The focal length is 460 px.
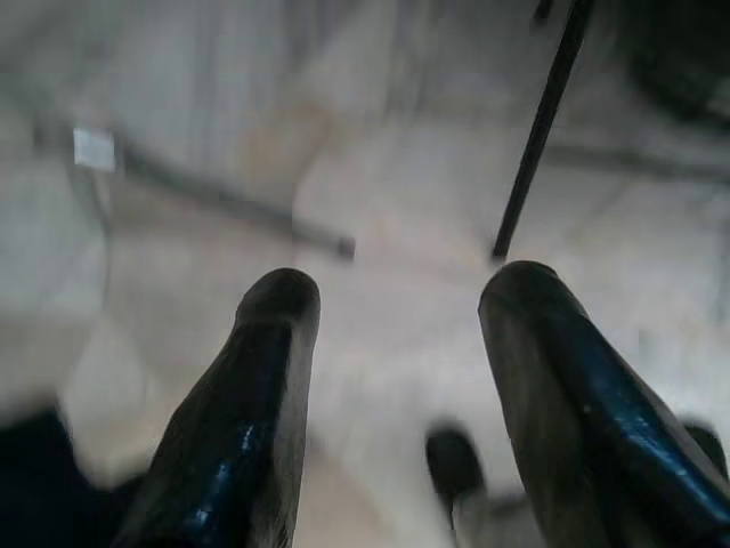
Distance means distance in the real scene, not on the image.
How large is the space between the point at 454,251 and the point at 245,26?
55.8 cm

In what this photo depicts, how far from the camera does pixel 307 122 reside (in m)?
0.77

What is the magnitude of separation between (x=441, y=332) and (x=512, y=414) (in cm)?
55.8

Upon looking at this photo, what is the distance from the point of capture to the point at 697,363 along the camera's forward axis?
1.977 ft

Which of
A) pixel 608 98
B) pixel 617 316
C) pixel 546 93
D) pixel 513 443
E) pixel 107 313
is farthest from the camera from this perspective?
pixel 608 98

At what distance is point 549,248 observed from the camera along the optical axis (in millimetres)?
668

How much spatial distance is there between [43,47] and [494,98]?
833 mm

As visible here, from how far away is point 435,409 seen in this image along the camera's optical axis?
618mm

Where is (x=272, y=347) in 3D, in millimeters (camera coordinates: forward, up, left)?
(70, -11, 14)

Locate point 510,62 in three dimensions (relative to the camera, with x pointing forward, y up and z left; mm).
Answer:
(809, 387, -258)

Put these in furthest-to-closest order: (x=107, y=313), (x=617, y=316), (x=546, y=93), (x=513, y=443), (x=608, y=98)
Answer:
(x=608, y=98)
(x=107, y=313)
(x=617, y=316)
(x=546, y=93)
(x=513, y=443)

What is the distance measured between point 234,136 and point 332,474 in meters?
0.56

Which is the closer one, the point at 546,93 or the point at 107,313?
the point at 546,93

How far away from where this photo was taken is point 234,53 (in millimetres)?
802

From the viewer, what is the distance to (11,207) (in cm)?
78.6

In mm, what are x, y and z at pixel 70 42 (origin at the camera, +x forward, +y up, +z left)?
(832, 436, 548)

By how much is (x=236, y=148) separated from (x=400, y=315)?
0.40m

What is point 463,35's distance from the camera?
809 millimetres

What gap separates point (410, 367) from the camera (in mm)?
632

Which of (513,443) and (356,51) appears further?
(356,51)

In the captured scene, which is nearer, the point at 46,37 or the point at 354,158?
the point at 354,158

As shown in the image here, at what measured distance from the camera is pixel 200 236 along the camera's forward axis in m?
0.72

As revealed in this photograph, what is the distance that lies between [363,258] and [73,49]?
0.68 m
